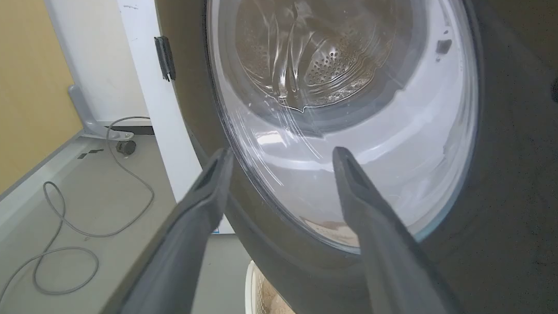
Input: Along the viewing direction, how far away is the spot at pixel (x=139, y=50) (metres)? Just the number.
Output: 0.378
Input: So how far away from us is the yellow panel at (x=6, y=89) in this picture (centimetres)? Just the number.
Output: 68.8
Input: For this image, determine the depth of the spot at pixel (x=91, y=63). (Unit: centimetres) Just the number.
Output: 90.1
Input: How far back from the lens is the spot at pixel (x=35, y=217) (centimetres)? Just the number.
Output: 74.8
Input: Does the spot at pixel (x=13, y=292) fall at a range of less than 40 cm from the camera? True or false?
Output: false
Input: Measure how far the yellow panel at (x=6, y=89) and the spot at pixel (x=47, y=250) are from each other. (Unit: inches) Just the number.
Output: 18.5
